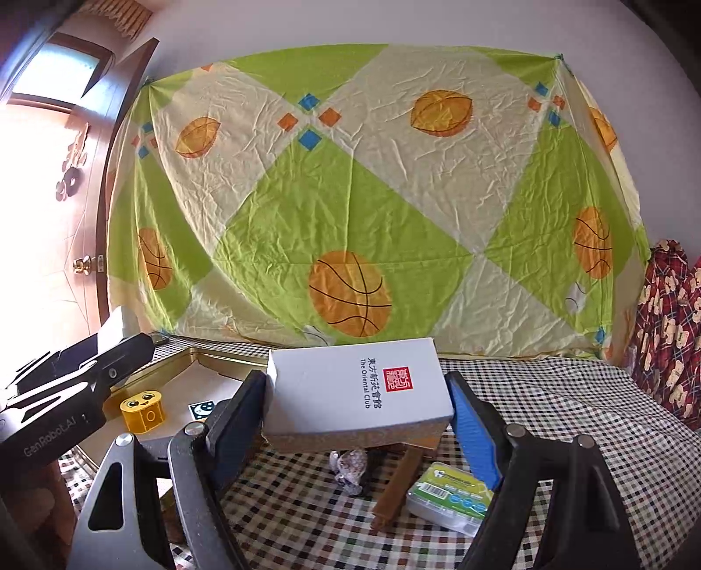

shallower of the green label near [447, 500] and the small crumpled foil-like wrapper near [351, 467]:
green label
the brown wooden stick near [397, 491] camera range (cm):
16.9
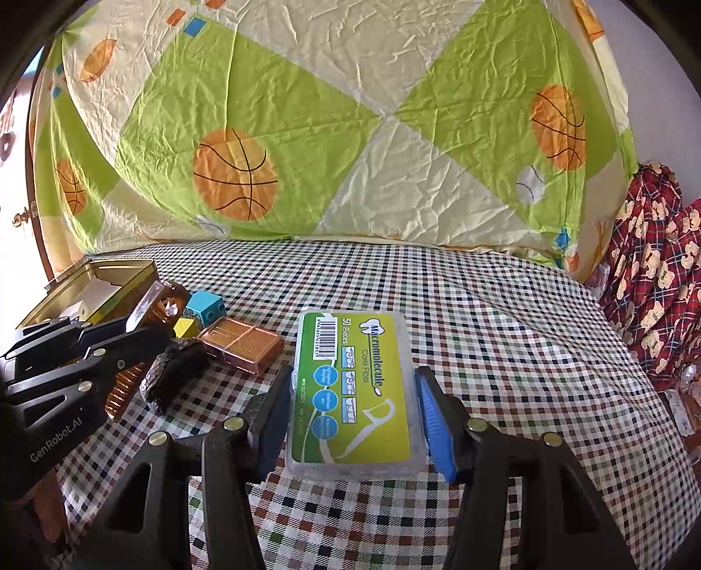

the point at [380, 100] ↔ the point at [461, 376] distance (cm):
36.1
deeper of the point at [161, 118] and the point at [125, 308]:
point at [161, 118]
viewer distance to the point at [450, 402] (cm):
8.8
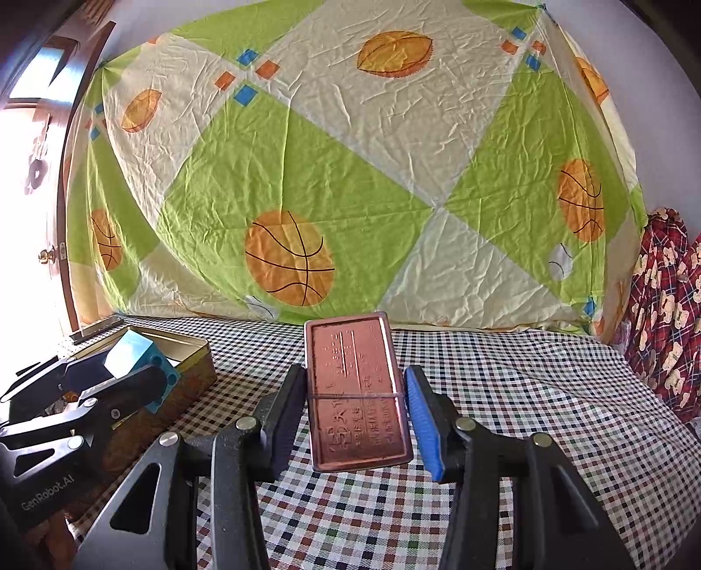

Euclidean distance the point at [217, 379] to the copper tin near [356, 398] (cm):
27.2
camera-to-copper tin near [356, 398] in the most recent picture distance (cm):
10.8
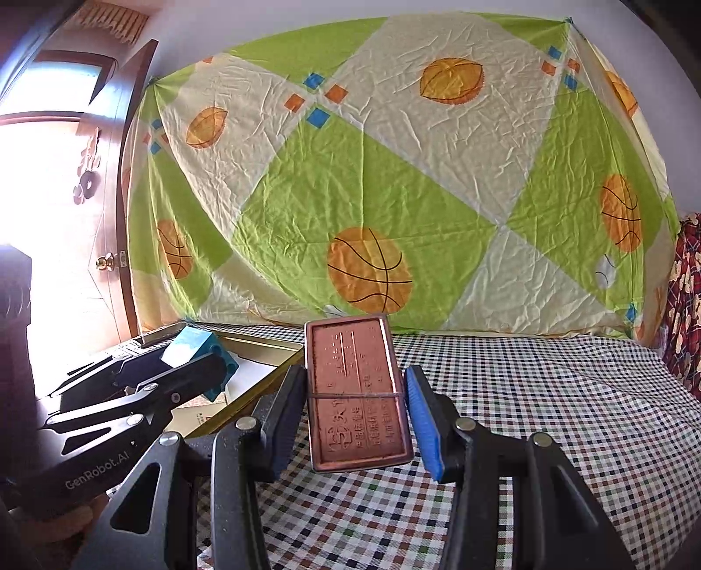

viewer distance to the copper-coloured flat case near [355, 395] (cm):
10.9
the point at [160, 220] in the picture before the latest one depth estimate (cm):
42.3
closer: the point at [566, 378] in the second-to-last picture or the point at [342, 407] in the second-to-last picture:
point at [342, 407] in the second-to-last picture
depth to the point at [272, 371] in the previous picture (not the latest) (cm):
33.4
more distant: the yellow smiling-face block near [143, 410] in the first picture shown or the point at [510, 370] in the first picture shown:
point at [510, 370] in the first picture shown
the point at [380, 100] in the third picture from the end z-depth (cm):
30.0
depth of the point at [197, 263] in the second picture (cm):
38.1
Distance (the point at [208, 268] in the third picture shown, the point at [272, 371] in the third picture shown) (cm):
25.2
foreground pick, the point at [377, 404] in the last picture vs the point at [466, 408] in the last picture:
point at [377, 404] in the last picture
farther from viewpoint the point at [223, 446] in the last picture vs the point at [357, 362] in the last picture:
point at [357, 362] in the last picture
